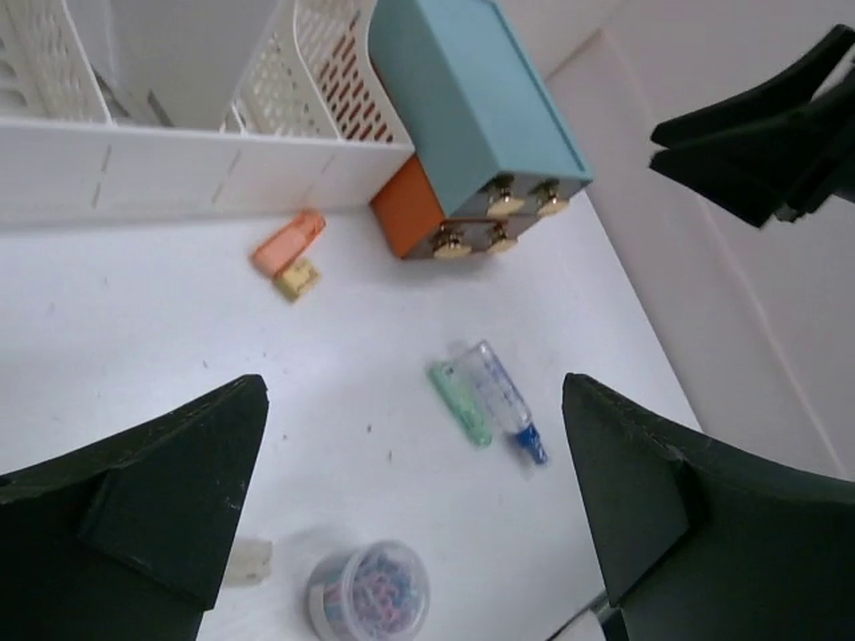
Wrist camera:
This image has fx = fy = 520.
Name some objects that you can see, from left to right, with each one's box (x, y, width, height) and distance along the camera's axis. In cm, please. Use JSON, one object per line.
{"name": "white plastic basket", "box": [0, 0, 111, 123], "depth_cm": 33.2}
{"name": "white object", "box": [0, 195, 696, 446], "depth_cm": 32.2}
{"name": "white object", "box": [0, 0, 413, 224], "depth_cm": 28.5}
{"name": "white plastic basket", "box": [242, 0, 169, 146], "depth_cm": 52.3}
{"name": "orange box", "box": [251, 210, 75, 68], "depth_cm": 42.1}
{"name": "yellow block", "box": [274, 258, 47, 44], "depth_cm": 41.1}
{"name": "clear round container", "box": [307, 541, 122, 100], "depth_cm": 30.8}
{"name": "blue box", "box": [369, 0, 223, 218], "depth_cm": 42.2}
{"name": "orange box", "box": [371, 155, 169, 104], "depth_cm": 48.7}
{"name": "green eraser", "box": [429, 363, 64, 84], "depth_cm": 47.2}
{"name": "clear bottle with blue cap", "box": [448, 341, 100, 124], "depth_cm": 49.6}

